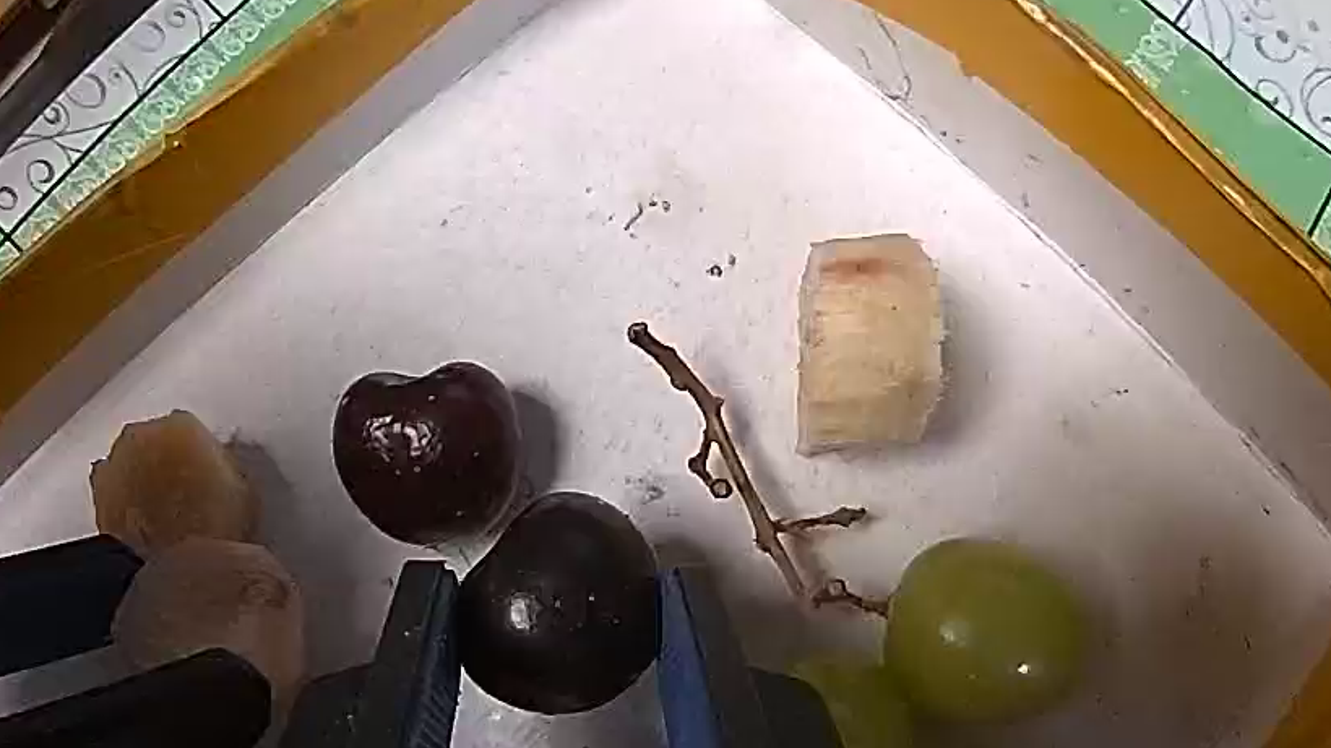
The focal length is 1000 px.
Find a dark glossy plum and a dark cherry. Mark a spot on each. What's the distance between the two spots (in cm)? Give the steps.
Dark glossy plum: pixel (559, 625), depth: about 11.4 cm
Dark cherry: pixel (429, 450), depth: about 14.4 cm
Offset across the image: about 2.6 cm
Depth offset = 14.4 - 11.4 = 3.0 cm
Total distance = sqrt(offset across the image^2 + depth offset^2) = sqrt(2.6^2 + 3.0^2) = 4.0 cm
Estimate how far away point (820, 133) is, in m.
0.171
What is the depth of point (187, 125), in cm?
16.2
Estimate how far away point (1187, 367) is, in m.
0.138
